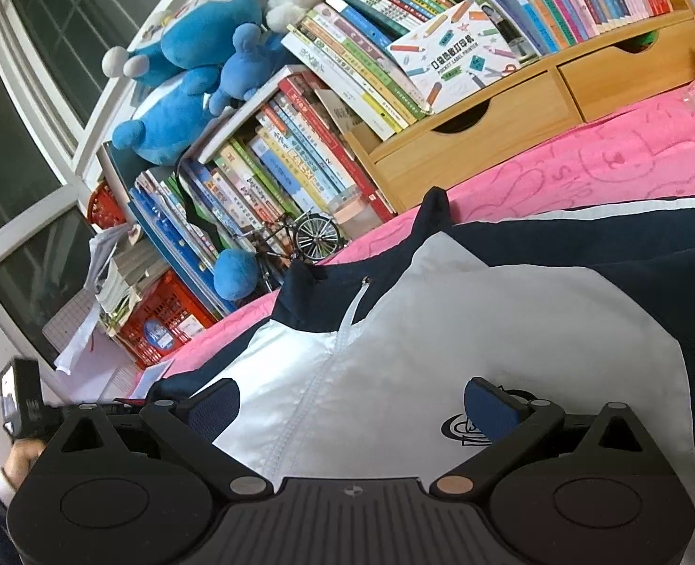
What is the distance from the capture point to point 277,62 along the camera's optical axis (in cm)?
40.2

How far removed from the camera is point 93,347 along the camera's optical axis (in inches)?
26.38

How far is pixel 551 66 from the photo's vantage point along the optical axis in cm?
26.5

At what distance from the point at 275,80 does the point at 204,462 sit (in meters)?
0.422

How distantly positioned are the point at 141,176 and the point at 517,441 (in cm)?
57.8

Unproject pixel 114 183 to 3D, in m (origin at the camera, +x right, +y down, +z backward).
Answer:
(-0.391, -0.171, -0.488)

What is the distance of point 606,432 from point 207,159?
1.705 ft

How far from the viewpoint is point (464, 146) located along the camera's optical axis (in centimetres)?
34.2

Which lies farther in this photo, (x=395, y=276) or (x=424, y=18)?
(x=424, y=18)

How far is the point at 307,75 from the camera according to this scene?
0.388 meters

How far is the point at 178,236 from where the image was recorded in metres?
0.517

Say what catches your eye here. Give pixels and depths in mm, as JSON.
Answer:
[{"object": "white-and-navy zip jacket", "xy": [393, 351], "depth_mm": 195}, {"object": "pink patterned cloth", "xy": [604, 163], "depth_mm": 212}]

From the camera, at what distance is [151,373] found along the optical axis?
66.6cm

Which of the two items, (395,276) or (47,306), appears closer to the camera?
(395,276)

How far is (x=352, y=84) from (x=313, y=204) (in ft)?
0.575

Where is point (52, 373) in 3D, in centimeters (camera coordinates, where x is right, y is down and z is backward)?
(-65.8, 19.1, -56.5)

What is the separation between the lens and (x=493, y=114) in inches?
12.36

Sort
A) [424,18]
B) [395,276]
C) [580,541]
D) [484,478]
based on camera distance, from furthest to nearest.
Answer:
[424,18], [395,276], [484,478], [580,541]
